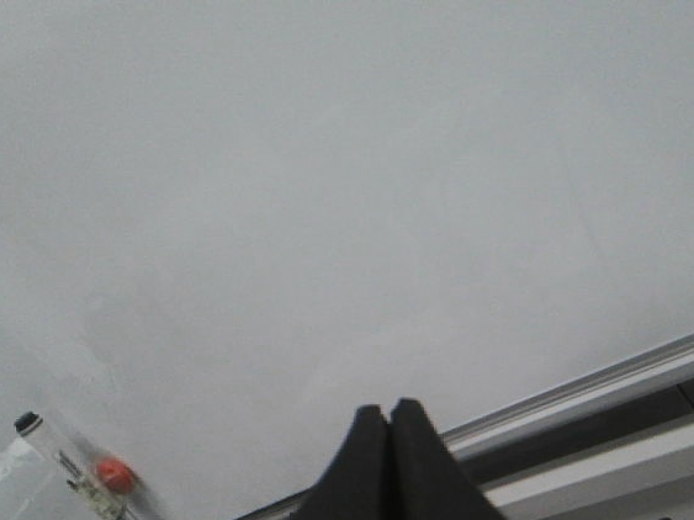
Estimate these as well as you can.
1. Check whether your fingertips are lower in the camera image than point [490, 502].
No.
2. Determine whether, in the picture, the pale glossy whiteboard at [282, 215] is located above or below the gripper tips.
The pale glossy whiteboard at [282, 215] appears above the gripper tips in the picture.
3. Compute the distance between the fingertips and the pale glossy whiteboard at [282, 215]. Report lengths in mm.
180 mm away.
